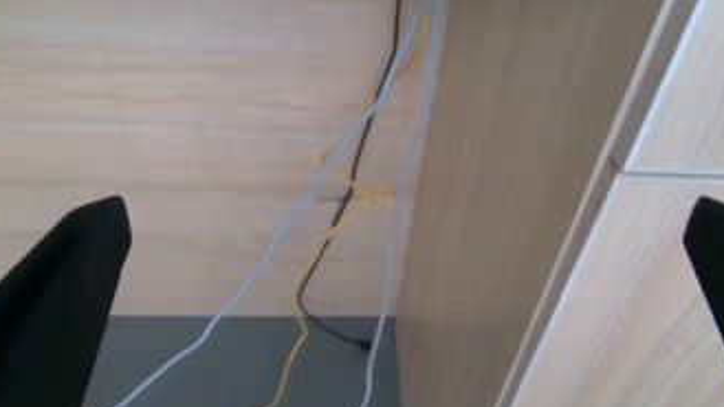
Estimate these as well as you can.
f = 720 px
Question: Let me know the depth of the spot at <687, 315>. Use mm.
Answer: ~532 millimeters

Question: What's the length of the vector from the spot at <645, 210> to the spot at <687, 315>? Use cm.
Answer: ~12.8 centimeters

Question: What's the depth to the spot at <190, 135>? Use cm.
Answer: ~105.6 centimeters

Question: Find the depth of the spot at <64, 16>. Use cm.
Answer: ~92.9 centimeters

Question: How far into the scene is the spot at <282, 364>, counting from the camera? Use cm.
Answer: ~127.4 centimeters

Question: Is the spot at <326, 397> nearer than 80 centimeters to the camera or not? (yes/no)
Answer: no

